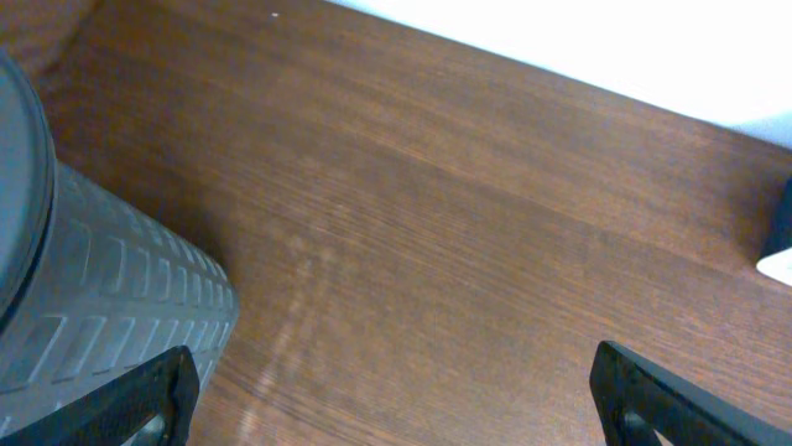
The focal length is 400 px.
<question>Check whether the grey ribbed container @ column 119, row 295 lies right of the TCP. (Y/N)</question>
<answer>N</answer>
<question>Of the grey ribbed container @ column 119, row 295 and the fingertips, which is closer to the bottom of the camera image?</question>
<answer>the fingertips</answer>
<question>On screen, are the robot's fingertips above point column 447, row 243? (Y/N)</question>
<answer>N</answer>
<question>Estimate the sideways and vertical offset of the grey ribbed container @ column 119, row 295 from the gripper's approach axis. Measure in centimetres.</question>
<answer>left 13.0 cm / down 3.9 cm</answer>
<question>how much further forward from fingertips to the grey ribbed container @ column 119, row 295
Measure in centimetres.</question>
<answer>8.1 cm</answer>
